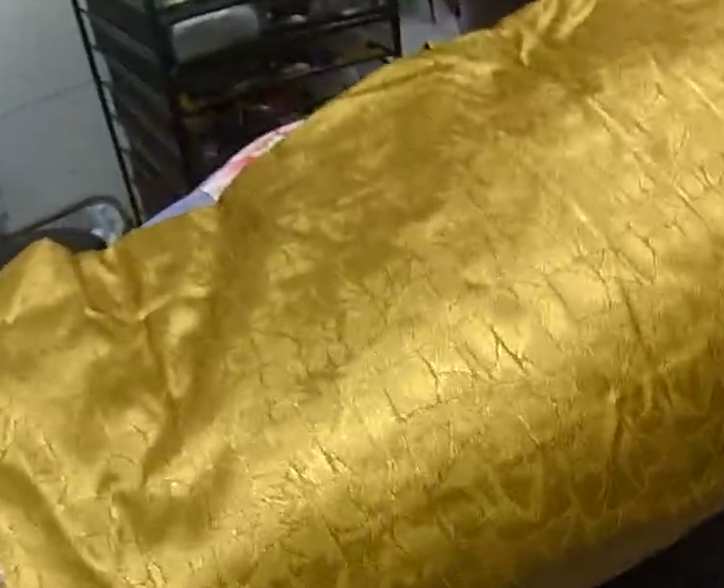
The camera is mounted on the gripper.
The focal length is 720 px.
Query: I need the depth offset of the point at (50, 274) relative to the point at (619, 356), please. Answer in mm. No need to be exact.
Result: 89
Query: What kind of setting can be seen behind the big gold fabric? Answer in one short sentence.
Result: It is an indoor space with a dark open rack holding assorted items near a pale grey surface.
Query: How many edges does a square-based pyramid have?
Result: Eight edges
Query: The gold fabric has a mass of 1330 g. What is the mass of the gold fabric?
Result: 1330 g
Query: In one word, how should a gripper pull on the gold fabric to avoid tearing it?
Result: Gently
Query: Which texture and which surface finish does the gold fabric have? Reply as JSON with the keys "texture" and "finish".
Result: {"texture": "crinkled", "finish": "shiny"}
